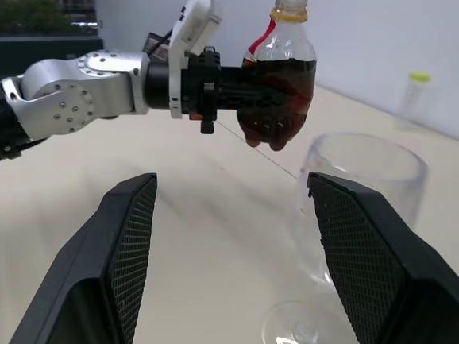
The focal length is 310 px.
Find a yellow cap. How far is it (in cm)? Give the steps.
Location: (422, 77)
Edges: (409, 77), (431, 77)
Apparent size = 431 − 409 = 22 px
Real size ≈ 3.8 cm
Depth = focal length × real size / apparent size = 310 × 3.8 / 22 = 53.5 cm
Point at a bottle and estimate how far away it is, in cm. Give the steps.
Location: (279, 61)
Edges: (243, 67), (315, 74)
Apparent size = √((315 − 243)² + (74 − 67)²) = 72 px
Real size ≈ 6.4 cm
Depth = focal length × real size / apparent size = 310 × 6.4 / 72 = 27.6 cm
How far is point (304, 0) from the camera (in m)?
0.261
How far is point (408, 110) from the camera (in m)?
0.604
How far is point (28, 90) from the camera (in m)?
0.263
